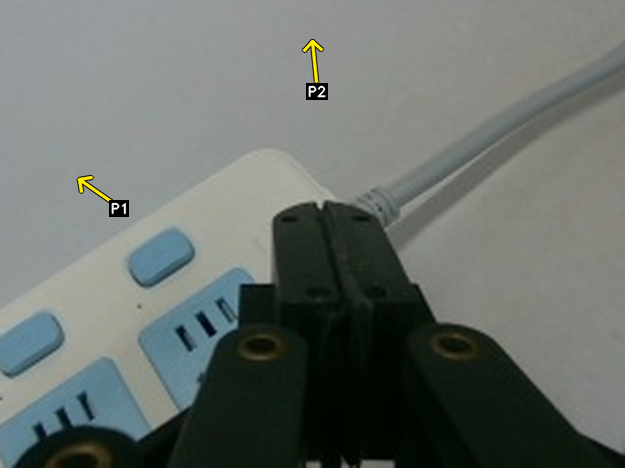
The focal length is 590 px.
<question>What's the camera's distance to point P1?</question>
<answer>22.2 cm</answer>
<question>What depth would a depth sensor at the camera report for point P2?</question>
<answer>24.9 cm</answer>
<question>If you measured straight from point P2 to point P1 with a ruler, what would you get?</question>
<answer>11.2 cm</answer>
